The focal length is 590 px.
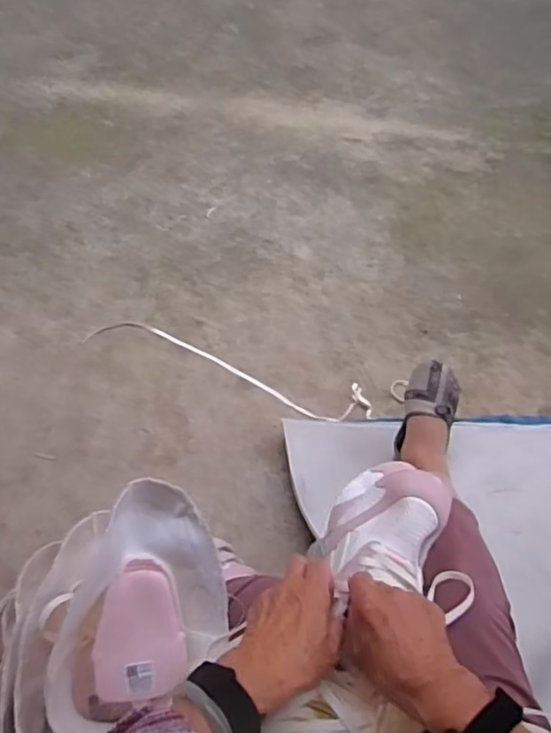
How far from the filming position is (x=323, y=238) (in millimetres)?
1415

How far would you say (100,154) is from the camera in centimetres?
157.3

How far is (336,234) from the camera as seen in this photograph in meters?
1.427

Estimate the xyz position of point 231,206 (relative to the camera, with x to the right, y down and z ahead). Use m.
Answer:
(-0.112, -0.402, 1.471)

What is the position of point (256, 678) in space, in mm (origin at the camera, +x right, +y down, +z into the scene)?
(-14, 226, 420)

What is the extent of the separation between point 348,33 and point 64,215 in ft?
4.300

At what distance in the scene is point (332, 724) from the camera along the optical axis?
0.475 m

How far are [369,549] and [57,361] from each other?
823 millimetres

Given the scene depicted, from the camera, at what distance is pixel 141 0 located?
2165 millimetres

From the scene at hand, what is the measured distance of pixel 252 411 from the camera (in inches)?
43.32

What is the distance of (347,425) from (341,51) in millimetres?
1522

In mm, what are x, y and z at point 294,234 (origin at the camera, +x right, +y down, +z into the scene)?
(46, -318, 1420)

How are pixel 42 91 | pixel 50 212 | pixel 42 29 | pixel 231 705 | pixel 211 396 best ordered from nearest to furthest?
pixel 231 705 < pixel 211 396 < pixel 50 212 < pixel 42 91 < pixel 42 29

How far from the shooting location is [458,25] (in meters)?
2.189

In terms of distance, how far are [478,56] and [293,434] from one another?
1.711 meters

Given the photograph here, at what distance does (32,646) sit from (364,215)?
122.9 cm

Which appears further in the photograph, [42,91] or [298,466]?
[42,91]

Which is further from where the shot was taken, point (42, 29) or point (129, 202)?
point (42, 29)

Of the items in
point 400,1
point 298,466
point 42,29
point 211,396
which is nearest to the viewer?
point 298,466

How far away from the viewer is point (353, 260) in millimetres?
1374

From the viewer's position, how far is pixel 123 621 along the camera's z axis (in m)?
0.514

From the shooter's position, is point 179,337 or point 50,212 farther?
point 50,212

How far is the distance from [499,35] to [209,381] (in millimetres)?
1830
